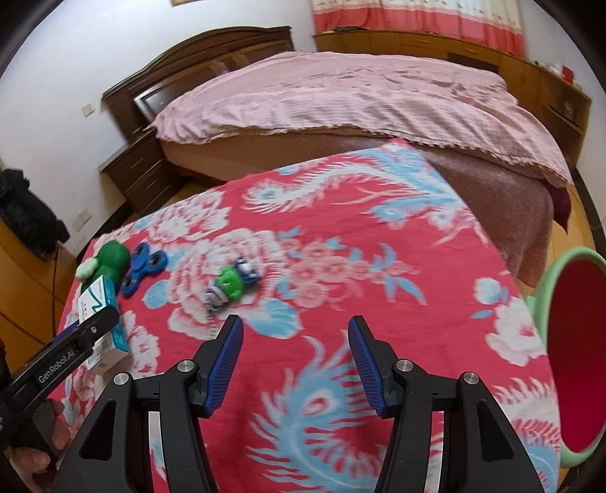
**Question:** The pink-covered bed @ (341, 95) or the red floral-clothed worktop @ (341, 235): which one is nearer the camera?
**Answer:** The red floral-clothed worktop

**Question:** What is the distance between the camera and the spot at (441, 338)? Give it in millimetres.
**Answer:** 121 millimeters

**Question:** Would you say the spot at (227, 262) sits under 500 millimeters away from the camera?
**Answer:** Yep

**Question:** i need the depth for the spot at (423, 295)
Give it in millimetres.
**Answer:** 141 millimeters

